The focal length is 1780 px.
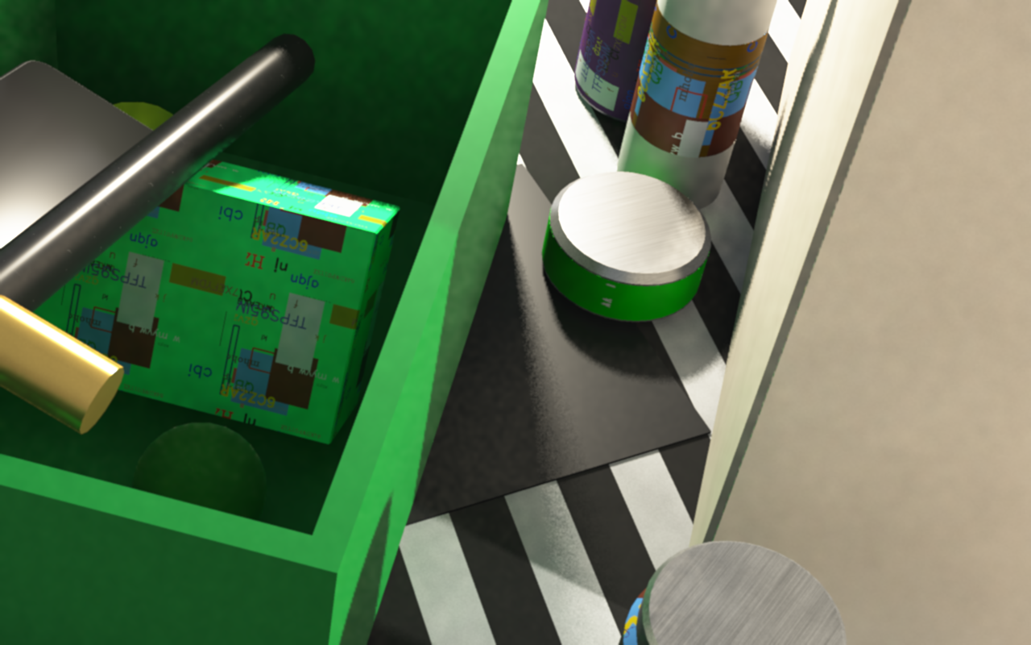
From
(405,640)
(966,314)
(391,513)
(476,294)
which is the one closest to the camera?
(966,314)

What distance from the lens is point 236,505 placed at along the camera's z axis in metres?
0.74

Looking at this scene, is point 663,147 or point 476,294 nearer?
point 476,294

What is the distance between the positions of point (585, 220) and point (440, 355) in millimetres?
183

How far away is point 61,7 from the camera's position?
35.92 inches

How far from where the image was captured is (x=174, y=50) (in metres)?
0.92

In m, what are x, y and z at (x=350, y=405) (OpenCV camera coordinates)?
(-0.076, 0.039, 0.823)

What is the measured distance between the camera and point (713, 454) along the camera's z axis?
0.82 metres

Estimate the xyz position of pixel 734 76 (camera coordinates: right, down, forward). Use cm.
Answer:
(11.3, -12.7, 92.1)

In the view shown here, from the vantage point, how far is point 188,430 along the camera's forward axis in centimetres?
75.0

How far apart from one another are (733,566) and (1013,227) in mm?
151

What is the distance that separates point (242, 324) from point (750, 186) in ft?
1.15

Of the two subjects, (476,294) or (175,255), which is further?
(476,294)

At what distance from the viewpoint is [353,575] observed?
0.62 metres

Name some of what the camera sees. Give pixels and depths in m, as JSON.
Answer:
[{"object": "ball", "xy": [204, 469], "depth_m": 0.737}]

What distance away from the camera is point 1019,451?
66.3 centimetres

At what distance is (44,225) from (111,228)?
3.1 cm

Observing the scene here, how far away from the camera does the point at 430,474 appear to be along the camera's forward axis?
827 millimetres
